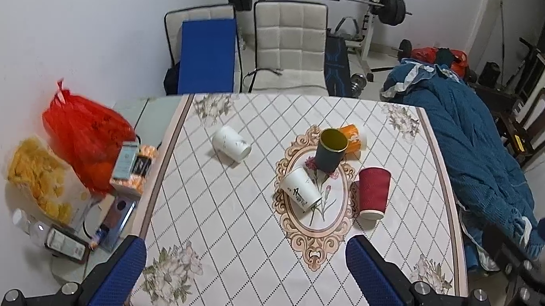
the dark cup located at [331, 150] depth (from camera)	52.1 centimetres.
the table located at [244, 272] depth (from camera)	48.9 centimetres.
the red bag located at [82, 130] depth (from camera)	53.6 centimetres.
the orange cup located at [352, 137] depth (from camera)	58.2 centimetres.
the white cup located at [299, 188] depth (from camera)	52.6 centimetres.
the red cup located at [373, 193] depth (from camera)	49.3 centimetres.
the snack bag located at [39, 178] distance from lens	41.9 centimetres.
